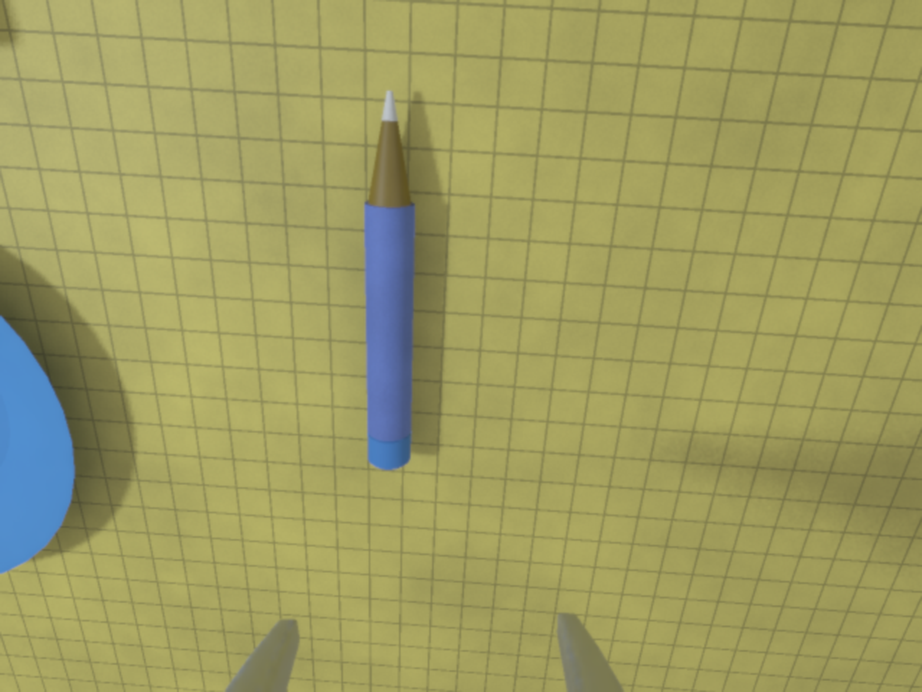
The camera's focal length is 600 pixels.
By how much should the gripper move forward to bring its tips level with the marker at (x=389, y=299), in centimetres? The marker at (x=389, y=299): 9.9 cm.
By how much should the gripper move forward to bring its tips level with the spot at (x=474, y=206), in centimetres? The spot at (x=474, y=206): 11.4 cm.
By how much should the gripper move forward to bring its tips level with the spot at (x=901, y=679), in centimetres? The spot at (x=901, y=679): 10.8 cm.
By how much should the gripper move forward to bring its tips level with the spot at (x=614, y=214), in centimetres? The spot at (x=614, y=214): 11.1 cm.
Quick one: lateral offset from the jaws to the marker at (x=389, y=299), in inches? Close to 0.7 in to the left.
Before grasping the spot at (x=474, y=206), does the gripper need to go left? no
